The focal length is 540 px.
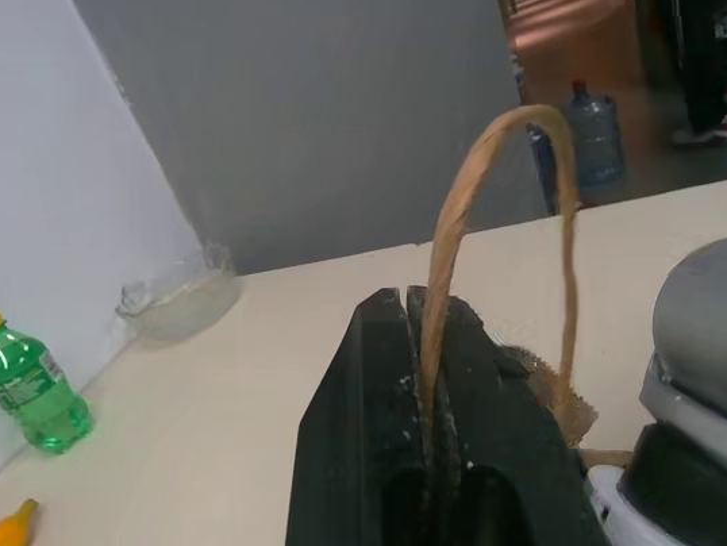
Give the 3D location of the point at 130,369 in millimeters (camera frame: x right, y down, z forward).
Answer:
(-290, 120, 666)

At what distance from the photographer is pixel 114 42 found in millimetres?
743

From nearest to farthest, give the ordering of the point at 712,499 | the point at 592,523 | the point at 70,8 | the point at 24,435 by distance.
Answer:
1. the point at 592,523
2. the point at 712,499
3. the point at 24,435
4. the point at 70,8

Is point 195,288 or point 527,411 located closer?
point 527,411

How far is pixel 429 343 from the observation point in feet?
0.234

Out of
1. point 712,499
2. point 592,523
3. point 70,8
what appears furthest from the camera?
point 70,8

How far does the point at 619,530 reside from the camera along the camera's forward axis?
166 millimetres

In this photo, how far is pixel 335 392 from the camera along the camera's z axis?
6.7 cm

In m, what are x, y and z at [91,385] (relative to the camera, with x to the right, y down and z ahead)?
(-0.341, 0.141, 0.668)

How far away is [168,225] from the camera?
0.827 m

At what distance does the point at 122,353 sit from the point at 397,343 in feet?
2.396

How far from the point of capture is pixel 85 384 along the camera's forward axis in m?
0.672

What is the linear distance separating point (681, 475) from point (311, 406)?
0.460 ft

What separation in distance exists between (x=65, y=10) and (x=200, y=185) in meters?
0.296

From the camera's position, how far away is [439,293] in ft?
0.241

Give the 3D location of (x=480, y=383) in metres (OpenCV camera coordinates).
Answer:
(0.014, 0.013, 0.066)

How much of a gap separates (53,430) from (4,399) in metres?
0.058

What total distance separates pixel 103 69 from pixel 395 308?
829mm

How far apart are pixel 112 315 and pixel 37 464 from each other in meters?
0.217

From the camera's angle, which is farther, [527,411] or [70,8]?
[70,8]

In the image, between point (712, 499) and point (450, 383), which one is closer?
point (450, 383)

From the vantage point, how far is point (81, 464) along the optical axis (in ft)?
1.728

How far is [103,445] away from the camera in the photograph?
1.776 ft
